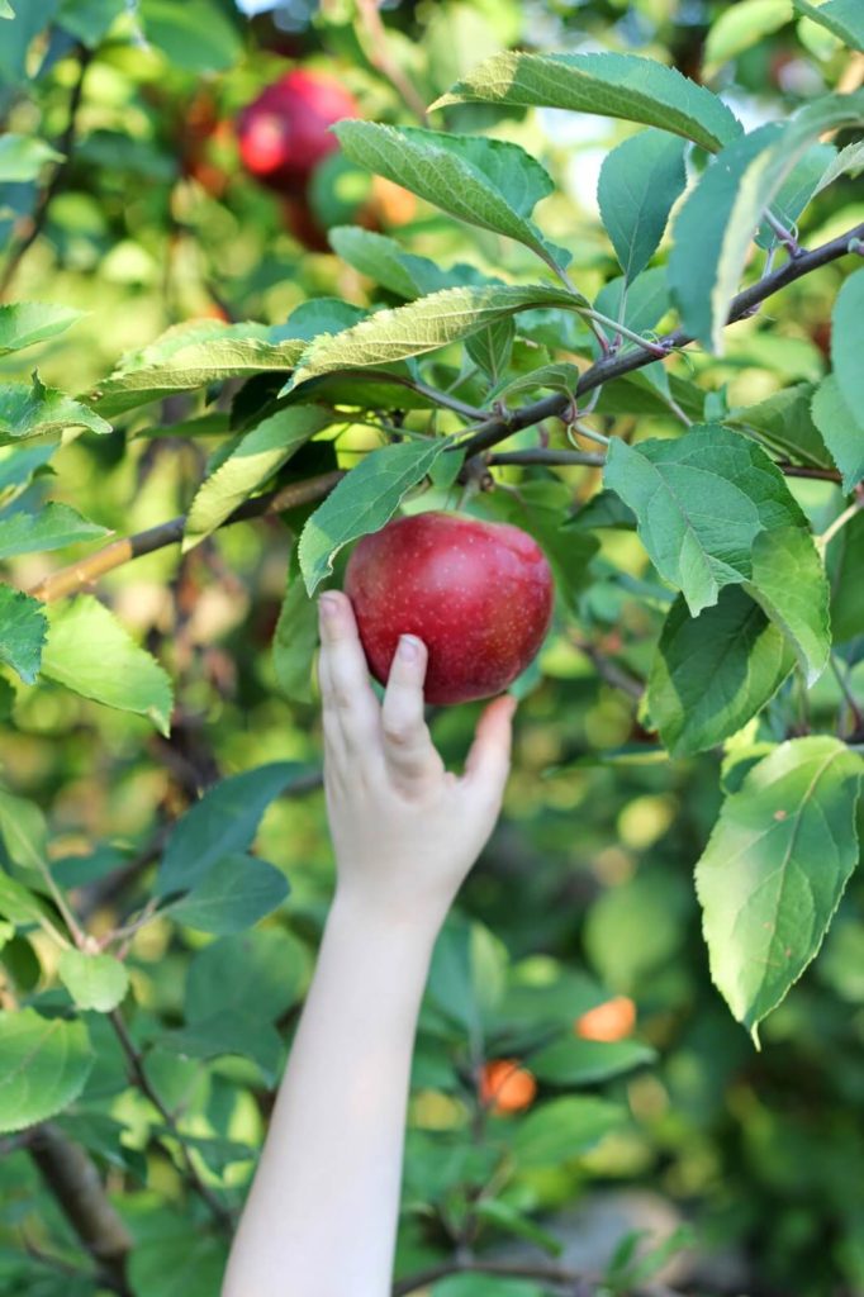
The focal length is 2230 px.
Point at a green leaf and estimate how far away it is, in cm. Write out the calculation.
Position in the image: (601, 93)
Edge pixels: (469, 74), (736, 118)
Size in the image = √((736 − 469)² + (118 − 74)²) = 271 px
Actual size ≈ 9.5 cm
Distance from the camera = focal length × actual size / size in the image = 2230 × 9.5 / 271 = 78.2 cm
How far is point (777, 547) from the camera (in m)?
0.858
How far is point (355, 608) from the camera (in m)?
0.955
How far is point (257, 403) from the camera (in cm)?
93.2
